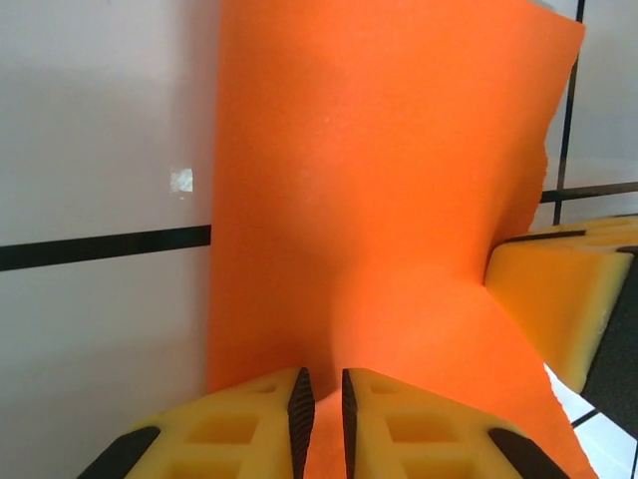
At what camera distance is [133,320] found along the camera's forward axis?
7.3cm

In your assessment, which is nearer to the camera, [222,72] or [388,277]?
[222,72]

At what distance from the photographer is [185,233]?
0.244 feet

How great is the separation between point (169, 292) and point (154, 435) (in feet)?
0.082

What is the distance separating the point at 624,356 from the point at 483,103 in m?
0.067

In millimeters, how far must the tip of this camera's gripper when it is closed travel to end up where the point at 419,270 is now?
38

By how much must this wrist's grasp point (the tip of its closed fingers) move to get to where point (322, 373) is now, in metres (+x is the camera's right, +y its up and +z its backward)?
(0.000, 0.002, -0.001)

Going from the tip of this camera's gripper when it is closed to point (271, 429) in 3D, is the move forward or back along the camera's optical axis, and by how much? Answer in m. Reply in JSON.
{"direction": "back", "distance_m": 0.030}

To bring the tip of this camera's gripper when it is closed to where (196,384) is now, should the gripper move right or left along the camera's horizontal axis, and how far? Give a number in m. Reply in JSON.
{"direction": "left", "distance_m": 0.026}

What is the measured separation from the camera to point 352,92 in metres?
0.083

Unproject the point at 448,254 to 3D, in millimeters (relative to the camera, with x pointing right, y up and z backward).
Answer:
(36, -4, -107)

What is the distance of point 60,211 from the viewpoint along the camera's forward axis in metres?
0.064

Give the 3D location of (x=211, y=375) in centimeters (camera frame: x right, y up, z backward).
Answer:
(-2.2, -2.8, -8.2)

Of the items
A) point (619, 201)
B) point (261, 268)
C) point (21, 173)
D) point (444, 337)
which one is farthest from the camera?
point (619, 201)

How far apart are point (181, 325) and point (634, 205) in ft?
0.585

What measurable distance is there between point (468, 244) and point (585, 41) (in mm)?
78

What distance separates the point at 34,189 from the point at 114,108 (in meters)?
0.018

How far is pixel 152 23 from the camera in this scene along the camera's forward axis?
65 mm

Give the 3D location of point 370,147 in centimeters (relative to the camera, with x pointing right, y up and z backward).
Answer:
(1.2, 2.1, -8.8)

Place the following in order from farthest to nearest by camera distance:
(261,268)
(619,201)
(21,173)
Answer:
(619,201) > (261,268) > (21,173)

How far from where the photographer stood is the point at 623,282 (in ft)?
0.269

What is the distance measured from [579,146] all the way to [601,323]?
73 mm

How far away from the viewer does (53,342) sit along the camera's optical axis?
6.7 centimetres

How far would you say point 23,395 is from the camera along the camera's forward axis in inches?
2.61

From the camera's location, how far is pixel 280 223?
0.266 feet

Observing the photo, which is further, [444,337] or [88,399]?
[444,337]

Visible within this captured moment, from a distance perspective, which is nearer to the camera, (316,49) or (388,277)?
(316,49)
